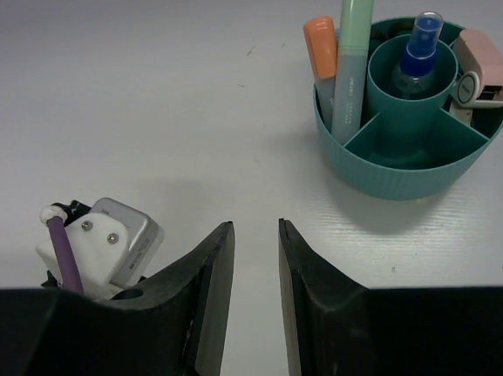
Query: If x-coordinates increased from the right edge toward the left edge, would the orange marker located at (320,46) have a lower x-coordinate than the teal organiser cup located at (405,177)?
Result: No.
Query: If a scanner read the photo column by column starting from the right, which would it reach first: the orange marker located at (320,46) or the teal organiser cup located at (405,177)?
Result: The teal organiser cup.
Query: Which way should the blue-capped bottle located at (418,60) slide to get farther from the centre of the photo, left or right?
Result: Right.
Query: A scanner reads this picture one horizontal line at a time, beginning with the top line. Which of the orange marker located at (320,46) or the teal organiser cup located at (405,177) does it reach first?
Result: The orange marker.
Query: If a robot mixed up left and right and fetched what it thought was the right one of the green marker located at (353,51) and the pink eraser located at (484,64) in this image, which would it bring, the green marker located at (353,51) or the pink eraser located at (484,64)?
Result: The green marker.
